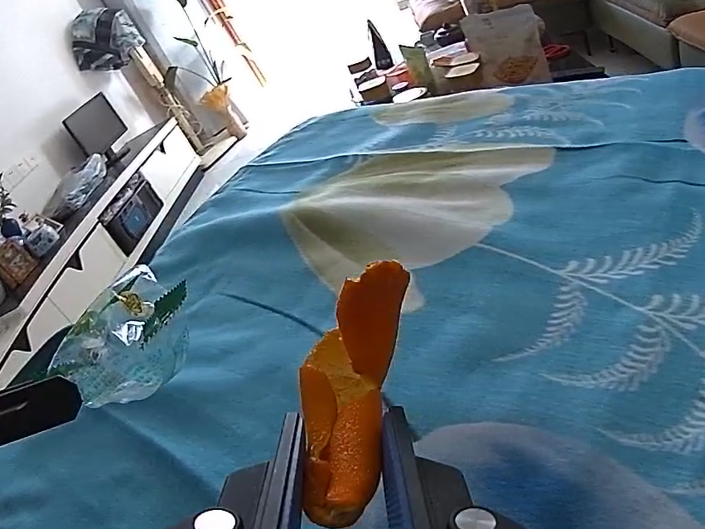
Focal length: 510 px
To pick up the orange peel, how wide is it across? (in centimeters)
2.3 centimeters
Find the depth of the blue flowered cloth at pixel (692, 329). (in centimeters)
14.9 centimeters
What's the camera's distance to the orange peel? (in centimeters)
13.9 centimeters
